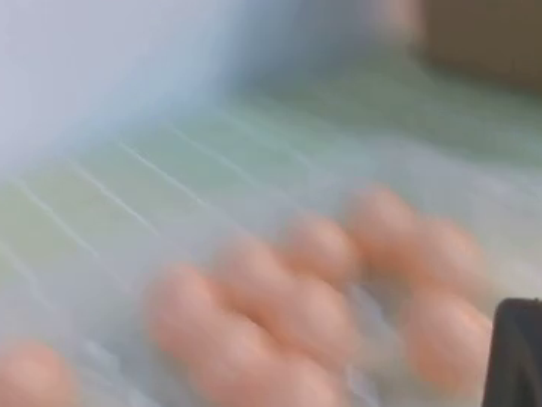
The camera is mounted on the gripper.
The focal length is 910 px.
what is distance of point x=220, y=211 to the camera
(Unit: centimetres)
Around 66.0 cm.

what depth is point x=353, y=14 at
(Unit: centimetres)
I'd say 93.7 cm.

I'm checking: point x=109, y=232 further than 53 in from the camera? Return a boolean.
false

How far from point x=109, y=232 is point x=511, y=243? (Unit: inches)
Approximately 11.0 in.

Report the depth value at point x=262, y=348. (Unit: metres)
Estimated at 0.452 m.

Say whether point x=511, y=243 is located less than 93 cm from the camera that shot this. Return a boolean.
true

